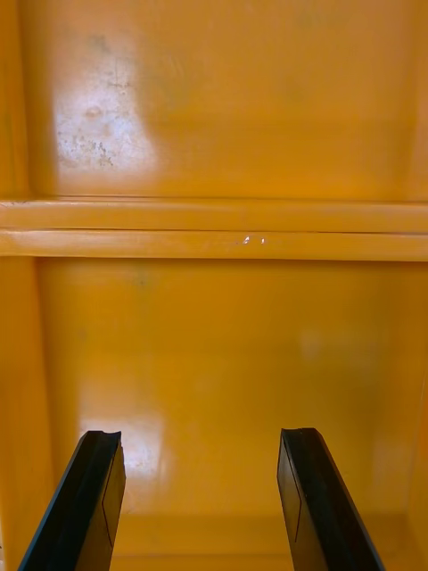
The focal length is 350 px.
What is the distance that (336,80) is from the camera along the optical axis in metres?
0.236

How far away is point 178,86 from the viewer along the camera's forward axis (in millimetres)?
235

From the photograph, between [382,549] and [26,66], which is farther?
[382,549]

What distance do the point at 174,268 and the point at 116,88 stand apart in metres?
0.129

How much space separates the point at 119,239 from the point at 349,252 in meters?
0.127

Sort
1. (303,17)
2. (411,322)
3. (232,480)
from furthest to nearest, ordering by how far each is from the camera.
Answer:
(232,480) > (411,322) > (303,17)

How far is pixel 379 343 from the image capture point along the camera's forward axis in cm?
27.1

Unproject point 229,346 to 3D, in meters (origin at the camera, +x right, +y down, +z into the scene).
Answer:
(0.019, 0.054, 0.270)

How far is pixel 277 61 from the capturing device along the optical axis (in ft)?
0.764

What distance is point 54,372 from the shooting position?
0.903 feet

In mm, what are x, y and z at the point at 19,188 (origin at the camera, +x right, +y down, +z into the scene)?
(-126, -60, 236)

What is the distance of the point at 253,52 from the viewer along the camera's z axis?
23.2cm

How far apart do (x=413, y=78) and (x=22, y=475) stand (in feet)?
1.298

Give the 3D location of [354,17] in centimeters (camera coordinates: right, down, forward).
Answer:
(9.8, -17.1, 22.8)

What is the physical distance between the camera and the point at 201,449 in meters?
0.287

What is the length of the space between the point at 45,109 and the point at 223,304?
0.185 m

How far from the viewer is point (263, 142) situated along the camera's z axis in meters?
0.243

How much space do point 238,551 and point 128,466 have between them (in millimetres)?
128

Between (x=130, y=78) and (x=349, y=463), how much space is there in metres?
0.342

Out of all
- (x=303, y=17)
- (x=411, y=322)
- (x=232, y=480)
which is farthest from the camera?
(x=232, y=480)

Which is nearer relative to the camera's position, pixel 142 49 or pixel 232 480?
pixel 142 49

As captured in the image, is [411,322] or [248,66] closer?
[248,66]

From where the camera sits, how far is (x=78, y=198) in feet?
0.814
